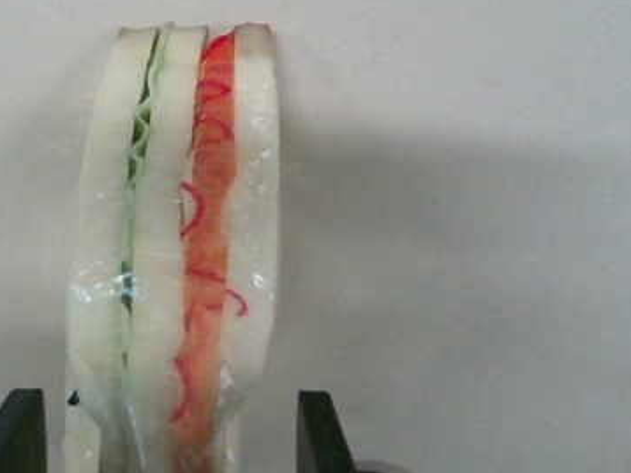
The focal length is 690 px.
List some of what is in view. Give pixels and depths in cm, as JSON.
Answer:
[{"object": "sandwich", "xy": [175, 297], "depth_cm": 15.0}]

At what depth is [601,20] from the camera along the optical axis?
21.6cm

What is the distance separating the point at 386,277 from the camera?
0.768 feet

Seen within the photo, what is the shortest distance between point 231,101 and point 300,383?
4.43 inches

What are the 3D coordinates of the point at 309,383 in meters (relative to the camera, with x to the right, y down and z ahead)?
(-0.003, 0.051, 0.243)

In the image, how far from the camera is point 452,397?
0.828 feet

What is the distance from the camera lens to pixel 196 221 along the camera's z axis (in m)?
0.156

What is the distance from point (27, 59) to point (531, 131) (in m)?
0.158

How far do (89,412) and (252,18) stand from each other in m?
0.121

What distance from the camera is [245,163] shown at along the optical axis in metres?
0.164

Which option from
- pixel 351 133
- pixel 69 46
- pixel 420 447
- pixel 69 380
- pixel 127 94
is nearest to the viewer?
pixel 69 380

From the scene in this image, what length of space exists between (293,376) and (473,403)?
0.214 feet

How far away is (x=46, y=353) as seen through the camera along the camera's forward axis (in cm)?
22.6

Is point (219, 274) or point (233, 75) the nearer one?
point (219, 274)

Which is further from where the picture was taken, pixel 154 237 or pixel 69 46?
pixel 69 46

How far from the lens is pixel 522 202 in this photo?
0.760ft

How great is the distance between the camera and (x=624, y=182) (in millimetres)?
234

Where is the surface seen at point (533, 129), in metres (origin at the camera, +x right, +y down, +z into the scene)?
(0.068, -0.034, 0.224)
